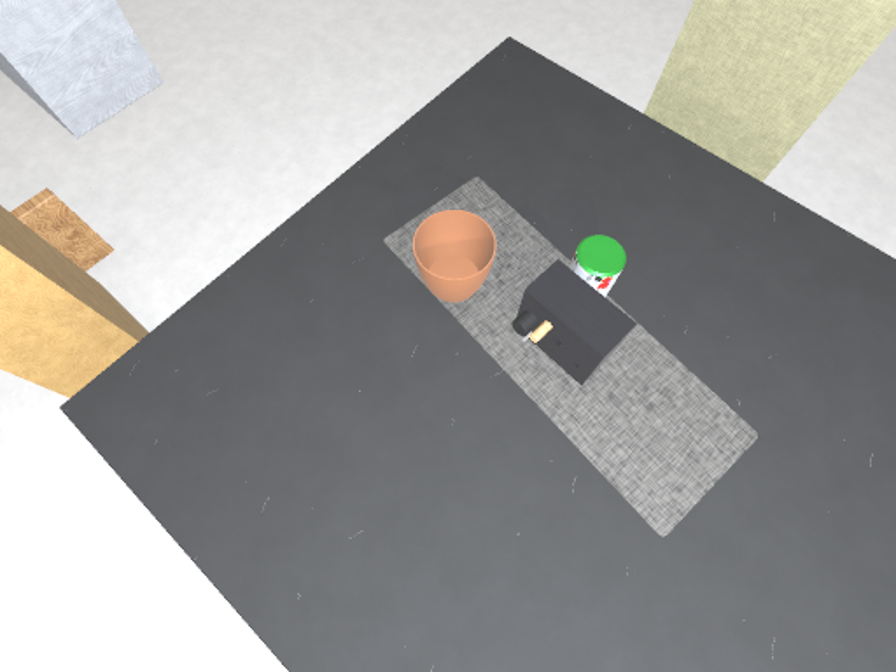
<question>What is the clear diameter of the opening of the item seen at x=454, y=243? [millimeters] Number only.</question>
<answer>121</answer>
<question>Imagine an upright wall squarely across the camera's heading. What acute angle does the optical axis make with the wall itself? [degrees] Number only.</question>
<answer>23</answer>
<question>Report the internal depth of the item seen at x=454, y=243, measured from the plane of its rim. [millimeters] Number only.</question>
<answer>100</answer>
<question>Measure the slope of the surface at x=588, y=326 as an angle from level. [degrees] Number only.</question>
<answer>0</answer>
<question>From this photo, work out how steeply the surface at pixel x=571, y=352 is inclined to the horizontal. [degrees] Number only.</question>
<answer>90</answer>
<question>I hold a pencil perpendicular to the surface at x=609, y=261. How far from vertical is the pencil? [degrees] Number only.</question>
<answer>1</answer>
